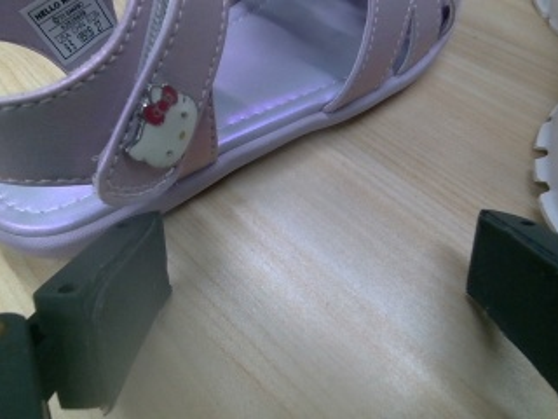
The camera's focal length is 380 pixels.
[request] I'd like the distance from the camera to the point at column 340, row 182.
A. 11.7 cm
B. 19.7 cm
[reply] A
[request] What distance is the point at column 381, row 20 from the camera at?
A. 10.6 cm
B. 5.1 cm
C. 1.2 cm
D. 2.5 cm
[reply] A
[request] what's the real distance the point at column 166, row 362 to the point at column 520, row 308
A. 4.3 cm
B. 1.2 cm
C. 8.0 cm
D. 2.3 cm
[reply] C
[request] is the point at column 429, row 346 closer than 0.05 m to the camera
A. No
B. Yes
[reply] A
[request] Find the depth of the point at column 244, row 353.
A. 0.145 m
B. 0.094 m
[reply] B
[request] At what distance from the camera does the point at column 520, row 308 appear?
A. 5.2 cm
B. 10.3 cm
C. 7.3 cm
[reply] C
